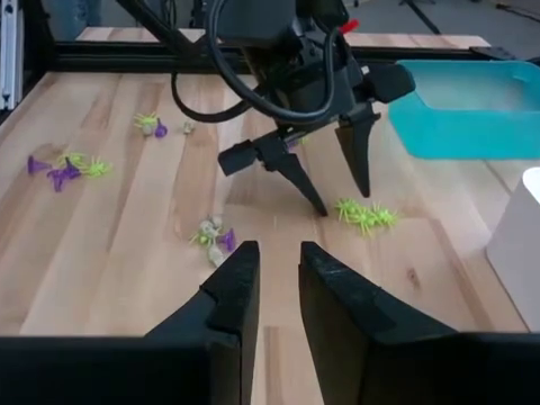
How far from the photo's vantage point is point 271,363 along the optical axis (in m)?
0.252

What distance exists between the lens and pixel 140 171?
38.6 cm

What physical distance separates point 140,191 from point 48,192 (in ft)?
0.296

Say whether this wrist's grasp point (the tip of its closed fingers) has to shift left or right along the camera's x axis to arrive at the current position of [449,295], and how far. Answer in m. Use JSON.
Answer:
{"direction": "right", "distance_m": 0.139}

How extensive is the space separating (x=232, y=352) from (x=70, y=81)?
58.4 centimetres

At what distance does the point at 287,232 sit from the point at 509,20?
157.93 inches

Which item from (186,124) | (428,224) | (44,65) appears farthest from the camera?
(44,65)

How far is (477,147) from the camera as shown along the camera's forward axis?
422mm

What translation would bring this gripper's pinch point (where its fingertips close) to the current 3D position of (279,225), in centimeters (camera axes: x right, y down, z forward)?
(0.4, 0.4, 23.3)

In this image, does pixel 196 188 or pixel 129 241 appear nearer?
pixel 129 241

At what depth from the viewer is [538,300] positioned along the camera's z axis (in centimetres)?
27.3

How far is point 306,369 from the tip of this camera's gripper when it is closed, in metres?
0.172

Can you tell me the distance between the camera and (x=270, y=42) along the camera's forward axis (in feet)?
0.806

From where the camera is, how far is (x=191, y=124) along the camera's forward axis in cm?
45.4

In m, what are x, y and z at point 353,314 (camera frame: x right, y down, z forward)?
(0.015, 0.020, 0.067)

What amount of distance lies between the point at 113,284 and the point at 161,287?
0.128 ft

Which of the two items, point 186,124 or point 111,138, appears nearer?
point 111,138

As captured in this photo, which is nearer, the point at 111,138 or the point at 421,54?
the point at 111,138

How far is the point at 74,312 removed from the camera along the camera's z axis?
0.875ft

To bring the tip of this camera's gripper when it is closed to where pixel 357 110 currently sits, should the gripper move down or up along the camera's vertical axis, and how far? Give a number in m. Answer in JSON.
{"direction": "up", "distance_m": 0.099}

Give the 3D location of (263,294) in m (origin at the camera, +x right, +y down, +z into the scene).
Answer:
(-0.005, 0.073, 0.291)

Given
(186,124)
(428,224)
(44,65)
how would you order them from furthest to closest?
1. (44,65)
2. (186,124)
3. (428,224)

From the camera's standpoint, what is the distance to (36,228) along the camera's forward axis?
32.1 cm

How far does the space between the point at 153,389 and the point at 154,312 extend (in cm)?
25.8

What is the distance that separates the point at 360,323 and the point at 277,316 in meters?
0.222

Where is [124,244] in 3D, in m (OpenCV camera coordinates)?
(-0.128, 0.037, 0.315)

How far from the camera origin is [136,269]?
0.979 ft
